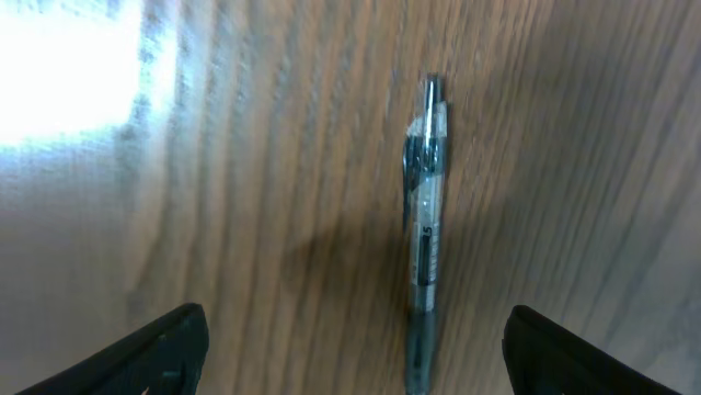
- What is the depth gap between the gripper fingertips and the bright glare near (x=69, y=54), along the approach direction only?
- 1.9 inches more.
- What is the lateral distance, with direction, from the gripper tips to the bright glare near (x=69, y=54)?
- Approximately 3.5 inches to the left.
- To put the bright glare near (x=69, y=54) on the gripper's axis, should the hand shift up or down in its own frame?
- Go up.
